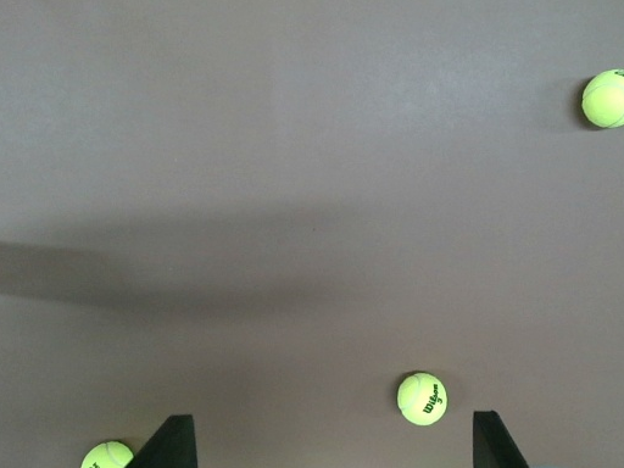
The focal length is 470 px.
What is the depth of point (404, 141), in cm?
60.0
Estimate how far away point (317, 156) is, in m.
0.60
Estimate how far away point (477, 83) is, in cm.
58.3
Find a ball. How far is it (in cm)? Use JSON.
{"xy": [613, 96], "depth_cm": 53.7}
